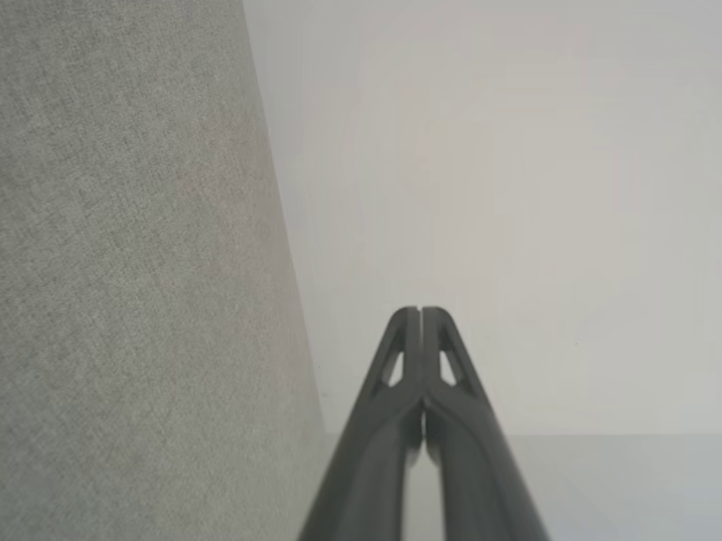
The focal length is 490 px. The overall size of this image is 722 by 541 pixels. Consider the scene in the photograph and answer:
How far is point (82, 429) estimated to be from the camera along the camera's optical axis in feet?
0.654

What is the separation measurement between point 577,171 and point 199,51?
1.468ft

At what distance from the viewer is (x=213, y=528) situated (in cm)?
30.2

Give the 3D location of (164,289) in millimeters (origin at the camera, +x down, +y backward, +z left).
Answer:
(8, -246, 92)

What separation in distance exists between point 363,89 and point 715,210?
0.447m

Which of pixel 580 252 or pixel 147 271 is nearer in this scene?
pixel 147 271

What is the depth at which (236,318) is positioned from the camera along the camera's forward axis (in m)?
0.326

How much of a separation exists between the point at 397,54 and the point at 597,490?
83.5 cm

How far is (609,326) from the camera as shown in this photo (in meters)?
0.665

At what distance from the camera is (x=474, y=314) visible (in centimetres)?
70.2

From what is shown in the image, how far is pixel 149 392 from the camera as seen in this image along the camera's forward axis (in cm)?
23.7

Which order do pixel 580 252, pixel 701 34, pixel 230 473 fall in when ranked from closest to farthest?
pixel 230 473 < pixel 701 34 < pixel 580 252

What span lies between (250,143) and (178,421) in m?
0.192

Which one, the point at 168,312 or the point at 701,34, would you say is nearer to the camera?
the point at 168,312

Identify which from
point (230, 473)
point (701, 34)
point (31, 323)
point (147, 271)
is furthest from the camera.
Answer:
point (701, 34)

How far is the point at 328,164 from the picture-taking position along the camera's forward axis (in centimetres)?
60.9

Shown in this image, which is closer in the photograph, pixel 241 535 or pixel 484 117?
pixel 241 535

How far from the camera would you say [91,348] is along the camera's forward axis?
0.202 metres

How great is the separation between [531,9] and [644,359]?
20.53 inches

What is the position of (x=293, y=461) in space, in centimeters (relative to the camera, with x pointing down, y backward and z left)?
(16.8, -45.4, 5.8)

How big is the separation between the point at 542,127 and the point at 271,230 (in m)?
0.339

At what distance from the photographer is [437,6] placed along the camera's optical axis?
48.6 centimetres

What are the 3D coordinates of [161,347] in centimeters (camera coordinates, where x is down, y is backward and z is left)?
(3.6, -24.4, 9.2)
